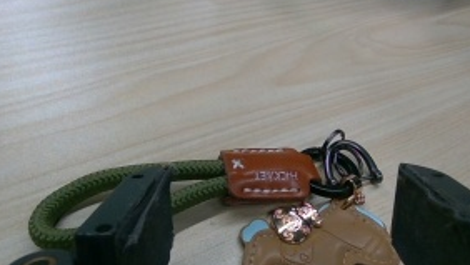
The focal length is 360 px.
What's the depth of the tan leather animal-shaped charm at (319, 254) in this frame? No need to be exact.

13 centimeters

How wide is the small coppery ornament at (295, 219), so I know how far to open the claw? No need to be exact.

2 centimeters

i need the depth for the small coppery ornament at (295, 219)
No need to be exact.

13 centimeters

